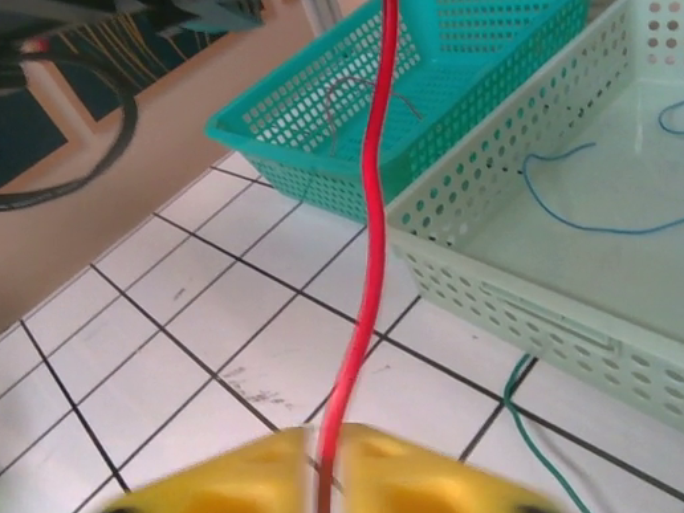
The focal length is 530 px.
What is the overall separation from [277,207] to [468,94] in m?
0.249

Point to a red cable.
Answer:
[370, 202]

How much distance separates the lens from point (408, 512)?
6.4 cm

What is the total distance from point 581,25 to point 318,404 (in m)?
0.420

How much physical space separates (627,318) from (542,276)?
0.062 meters

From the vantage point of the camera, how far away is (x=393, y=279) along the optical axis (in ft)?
1.397

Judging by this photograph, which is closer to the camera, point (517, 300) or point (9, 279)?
point (517, 300)

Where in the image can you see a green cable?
(538, 454)

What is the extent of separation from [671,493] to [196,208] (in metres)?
0.530

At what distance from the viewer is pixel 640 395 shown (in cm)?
27.3

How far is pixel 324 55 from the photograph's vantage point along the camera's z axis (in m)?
0.590

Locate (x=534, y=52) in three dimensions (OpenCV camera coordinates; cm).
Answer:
(16.5, -17.5, 45.7)

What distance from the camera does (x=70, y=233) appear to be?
26.14 inches

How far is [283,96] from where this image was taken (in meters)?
0.568

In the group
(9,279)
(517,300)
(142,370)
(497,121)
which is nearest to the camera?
(517,300)

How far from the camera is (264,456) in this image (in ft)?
0.252

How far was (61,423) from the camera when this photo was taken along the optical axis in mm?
436

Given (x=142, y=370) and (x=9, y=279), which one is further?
(x=9, y=279)

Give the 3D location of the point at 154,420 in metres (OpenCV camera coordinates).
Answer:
(-0.148, 0.129, 0.402)
